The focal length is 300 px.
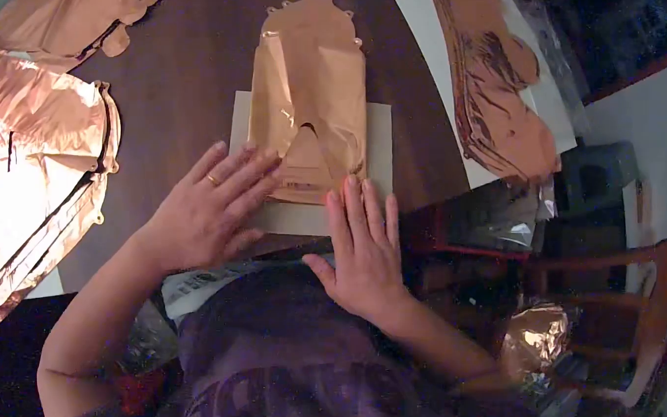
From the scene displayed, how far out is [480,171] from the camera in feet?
1.308

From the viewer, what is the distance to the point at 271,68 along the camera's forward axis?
322 millimetres

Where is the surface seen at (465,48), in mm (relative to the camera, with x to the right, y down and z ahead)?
(221, -247, 404)

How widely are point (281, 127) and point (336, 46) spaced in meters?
0.127

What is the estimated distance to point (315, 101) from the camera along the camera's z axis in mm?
334

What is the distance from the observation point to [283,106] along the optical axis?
1.065 feet

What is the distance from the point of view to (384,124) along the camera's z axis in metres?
0.360

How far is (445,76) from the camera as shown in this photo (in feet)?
1.286

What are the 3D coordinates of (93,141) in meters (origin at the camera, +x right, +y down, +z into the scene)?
(-0.289, -0.076, 0.274)

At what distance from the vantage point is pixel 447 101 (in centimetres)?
38.9

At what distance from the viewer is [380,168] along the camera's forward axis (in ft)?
1.162

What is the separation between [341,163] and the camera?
0.341 metres

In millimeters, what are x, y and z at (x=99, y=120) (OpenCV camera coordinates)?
(-285, -103, 277)
